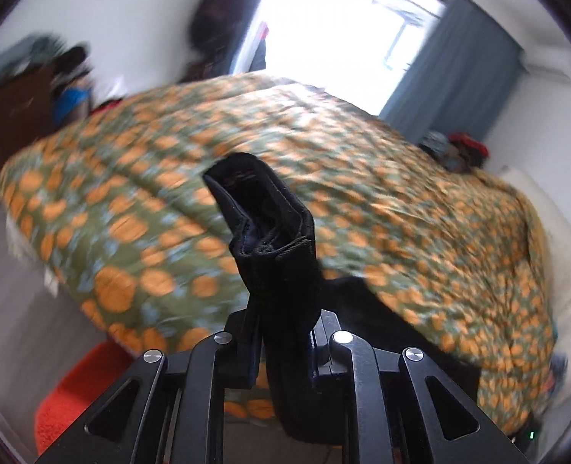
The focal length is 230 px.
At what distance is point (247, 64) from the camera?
2.433 metres

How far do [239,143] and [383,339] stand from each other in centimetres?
51.4

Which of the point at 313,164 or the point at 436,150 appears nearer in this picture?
the point at 313,164

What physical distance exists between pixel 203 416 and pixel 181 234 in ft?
0.983

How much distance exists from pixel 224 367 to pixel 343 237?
41.5 cm

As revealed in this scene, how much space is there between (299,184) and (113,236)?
38.1cm

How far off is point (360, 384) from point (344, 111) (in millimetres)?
1496

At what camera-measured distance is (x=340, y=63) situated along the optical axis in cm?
213.9

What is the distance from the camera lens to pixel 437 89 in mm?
1607

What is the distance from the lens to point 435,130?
1950mm

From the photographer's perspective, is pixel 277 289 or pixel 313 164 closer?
pixel 277 289

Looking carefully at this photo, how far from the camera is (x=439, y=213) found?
84.8 centimetres

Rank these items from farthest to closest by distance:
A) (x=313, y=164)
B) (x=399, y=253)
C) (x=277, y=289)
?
(x=313, y=164) > (x=399, y=253) > (x=277, y=289)

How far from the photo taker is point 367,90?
212.6cm

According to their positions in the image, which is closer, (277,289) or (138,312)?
(277,289)

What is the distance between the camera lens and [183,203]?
1.149 ft

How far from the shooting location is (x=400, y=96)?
71.62 inches

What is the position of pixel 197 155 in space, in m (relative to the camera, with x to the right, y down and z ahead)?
(-0.186, -0.163, 0.455)

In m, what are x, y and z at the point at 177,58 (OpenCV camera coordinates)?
(-1.099, -1.793, 1.741)

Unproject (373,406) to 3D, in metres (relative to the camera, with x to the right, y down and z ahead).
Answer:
(0.024, 0.046, 0.046)

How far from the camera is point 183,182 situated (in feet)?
1.265

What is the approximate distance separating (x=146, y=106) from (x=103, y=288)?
0.558 metres

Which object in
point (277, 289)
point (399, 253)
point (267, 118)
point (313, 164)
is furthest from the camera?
point (267, 118)
